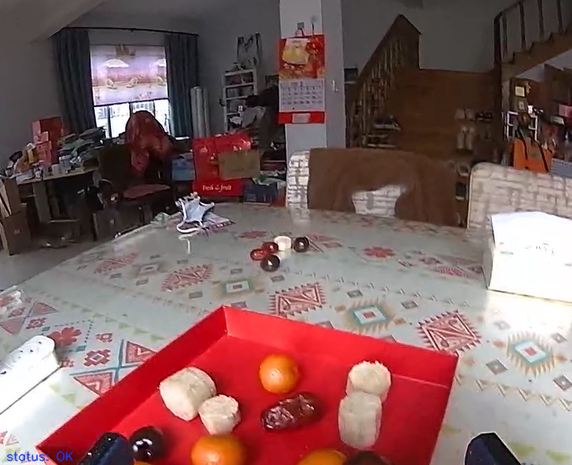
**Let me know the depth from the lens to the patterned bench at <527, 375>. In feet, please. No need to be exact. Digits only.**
1

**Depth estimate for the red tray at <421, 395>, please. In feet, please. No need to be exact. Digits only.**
1

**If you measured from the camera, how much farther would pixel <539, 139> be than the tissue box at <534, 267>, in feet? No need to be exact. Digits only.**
7

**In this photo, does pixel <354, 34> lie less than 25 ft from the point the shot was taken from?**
Yes.

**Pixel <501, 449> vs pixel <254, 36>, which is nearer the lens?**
pixel <501, 449>

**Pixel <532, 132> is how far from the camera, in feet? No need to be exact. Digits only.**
8

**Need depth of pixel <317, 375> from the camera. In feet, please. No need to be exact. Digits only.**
1

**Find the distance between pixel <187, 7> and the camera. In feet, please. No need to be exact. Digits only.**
19

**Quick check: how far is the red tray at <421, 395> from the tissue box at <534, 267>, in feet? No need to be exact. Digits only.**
1

